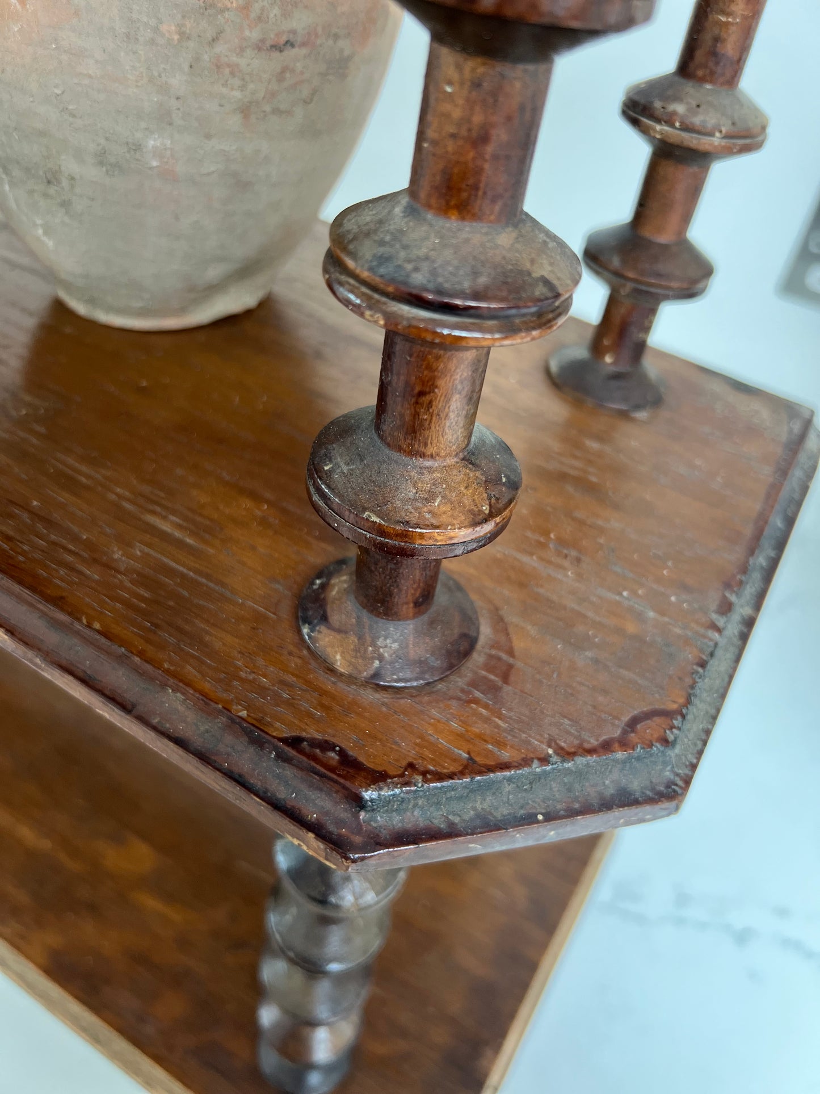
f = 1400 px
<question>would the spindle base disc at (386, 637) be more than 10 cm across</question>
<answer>No</answer>
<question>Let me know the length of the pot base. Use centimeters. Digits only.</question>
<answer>6.5</answer>
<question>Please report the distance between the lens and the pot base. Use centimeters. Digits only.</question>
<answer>45.1</answer>
